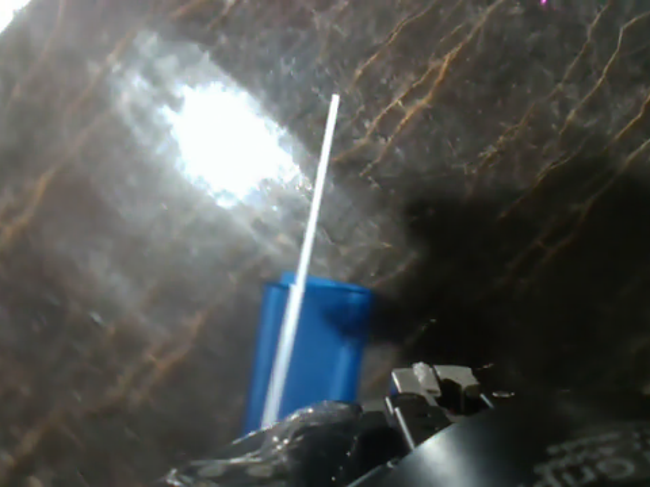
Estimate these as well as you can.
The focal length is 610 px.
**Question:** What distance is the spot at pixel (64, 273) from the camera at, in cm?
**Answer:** 44.2 cm

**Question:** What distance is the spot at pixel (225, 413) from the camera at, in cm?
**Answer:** 45.8 cm

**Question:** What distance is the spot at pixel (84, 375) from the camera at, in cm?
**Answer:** 45.0 cm

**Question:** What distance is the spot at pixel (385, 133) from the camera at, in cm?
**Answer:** 43.9 cm

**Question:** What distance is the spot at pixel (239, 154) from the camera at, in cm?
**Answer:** 43.7 cm

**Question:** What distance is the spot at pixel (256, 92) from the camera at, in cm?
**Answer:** 43.3 cm

